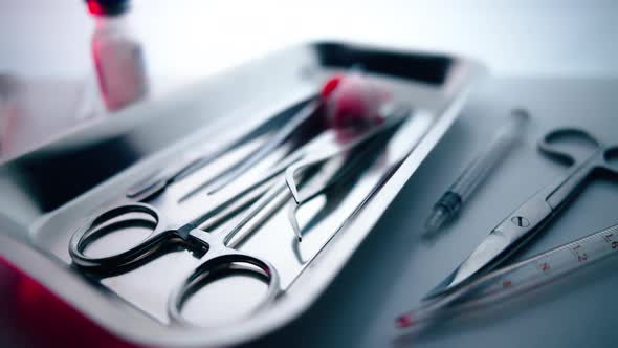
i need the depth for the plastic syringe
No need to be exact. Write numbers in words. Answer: Thirty centimetres.
